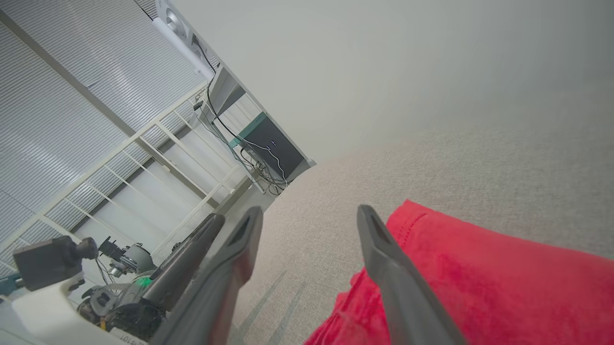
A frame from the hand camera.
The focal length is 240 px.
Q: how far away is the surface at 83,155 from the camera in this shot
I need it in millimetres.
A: 1977 millimetres
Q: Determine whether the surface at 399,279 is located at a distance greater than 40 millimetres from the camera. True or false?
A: true
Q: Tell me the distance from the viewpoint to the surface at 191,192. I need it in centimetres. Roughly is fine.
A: 243 centimetres
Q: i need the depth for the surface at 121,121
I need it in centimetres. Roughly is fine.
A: 205 centimetres
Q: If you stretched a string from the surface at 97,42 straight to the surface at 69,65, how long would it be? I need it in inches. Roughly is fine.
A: 11 inches
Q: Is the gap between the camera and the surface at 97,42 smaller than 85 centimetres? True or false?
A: false
